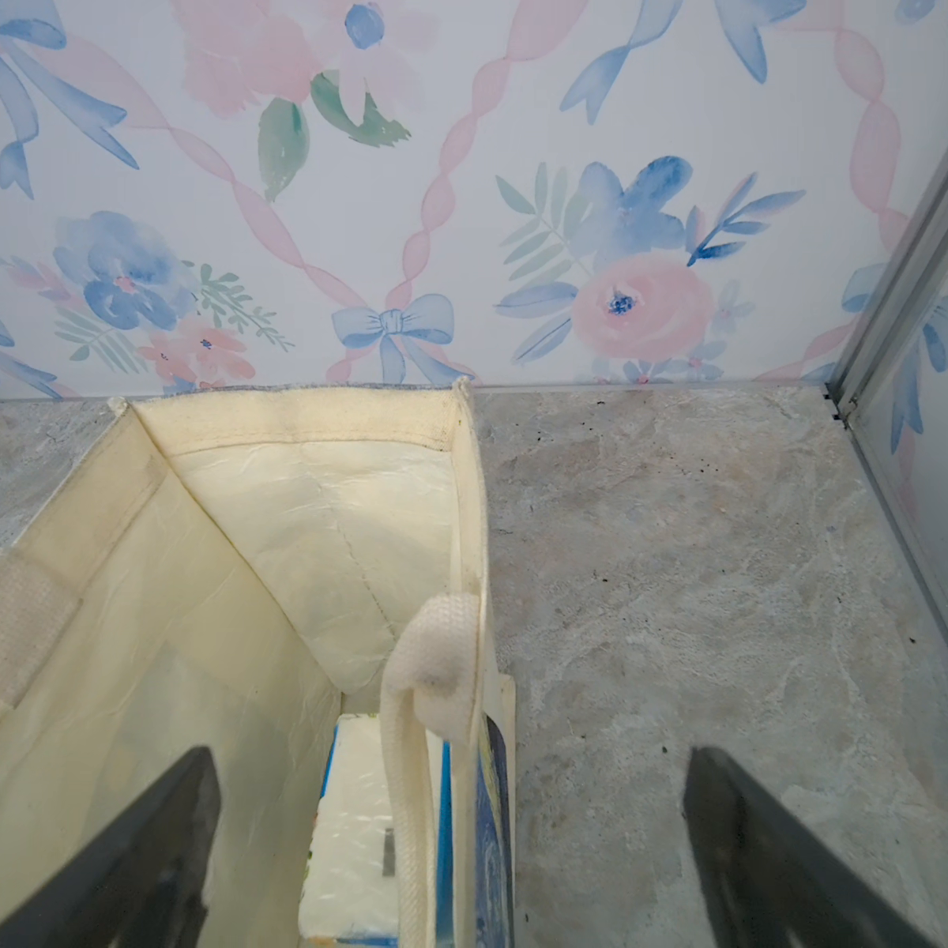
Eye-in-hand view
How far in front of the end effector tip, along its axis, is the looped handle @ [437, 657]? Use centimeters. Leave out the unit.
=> 4.6
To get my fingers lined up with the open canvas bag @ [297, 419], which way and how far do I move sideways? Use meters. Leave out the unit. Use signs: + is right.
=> -0.072
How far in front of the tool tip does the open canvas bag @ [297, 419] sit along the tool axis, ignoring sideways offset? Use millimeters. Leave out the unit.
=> 147
